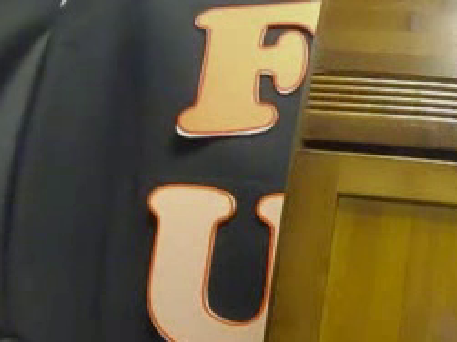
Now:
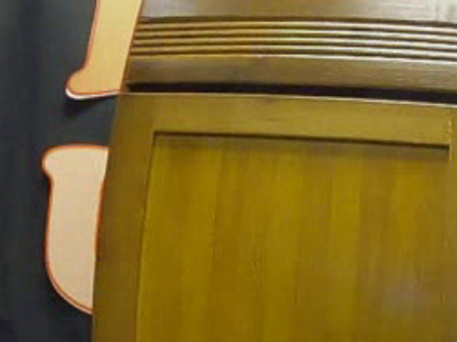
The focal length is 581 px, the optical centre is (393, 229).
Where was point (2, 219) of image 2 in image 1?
[100, 253]
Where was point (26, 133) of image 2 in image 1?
[130, 168]
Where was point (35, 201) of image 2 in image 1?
[138, 238]
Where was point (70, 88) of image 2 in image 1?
[180, 125]
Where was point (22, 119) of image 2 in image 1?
[127, 153]
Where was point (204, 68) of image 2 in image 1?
[390, 129]
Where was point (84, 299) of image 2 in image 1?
out of view
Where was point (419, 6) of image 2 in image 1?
out of view
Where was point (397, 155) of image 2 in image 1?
out of view
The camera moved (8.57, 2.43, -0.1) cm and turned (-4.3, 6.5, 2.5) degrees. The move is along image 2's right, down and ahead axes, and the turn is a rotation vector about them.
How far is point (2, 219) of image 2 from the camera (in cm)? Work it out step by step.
Match in image 1: (100, 253)
Lens distortion: too large to triangulate
Depth ≈ 88.0 cm
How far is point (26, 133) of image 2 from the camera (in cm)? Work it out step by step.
Match in image 1: (130, 168)
Lens distortion: too large to triangulate
Depth ≈ 87.2 cm
